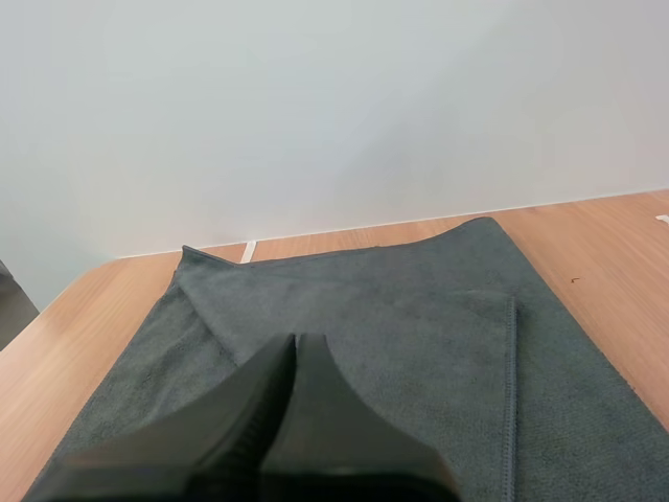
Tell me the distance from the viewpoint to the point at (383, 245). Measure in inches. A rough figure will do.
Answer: It's 18 inches away.
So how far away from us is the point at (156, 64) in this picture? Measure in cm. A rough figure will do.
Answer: About 40 centimetres from the camera.
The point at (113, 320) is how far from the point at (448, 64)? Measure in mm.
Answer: 420 millimetres or so.
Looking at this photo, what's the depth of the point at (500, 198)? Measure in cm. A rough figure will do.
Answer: Its depth is about 47 centimetres.
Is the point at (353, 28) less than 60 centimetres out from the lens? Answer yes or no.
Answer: yes
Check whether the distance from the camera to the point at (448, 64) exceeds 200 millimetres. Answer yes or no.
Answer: yes
